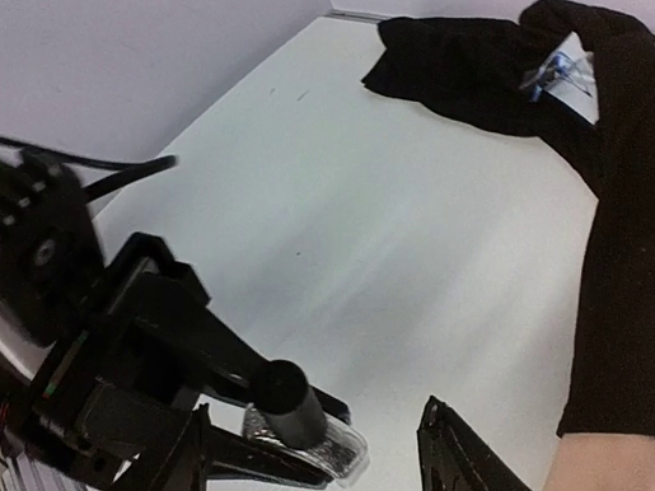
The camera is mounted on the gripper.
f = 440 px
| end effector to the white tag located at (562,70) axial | 33.1 cm |
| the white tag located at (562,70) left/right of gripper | right |
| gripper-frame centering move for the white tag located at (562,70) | 24.1 cm to the right / 4.0 cm up |
